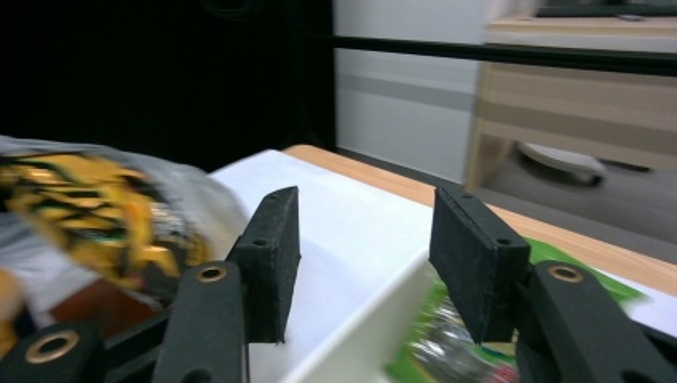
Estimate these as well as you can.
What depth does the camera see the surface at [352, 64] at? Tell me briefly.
The depth is 1.619 m.

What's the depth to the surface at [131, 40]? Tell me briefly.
The camera is 1.138 m from the surface at [131, 40].

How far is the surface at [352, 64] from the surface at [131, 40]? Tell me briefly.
I'd say 0.896 m.

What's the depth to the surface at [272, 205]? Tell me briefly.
That's 0.092 m.

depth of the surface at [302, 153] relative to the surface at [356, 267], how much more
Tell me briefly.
The surface at [302, 153] is 0.280 m farther back.

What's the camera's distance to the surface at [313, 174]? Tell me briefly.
It's 0.570 m away.

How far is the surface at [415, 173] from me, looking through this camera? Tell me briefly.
Approximately 1.658 m.

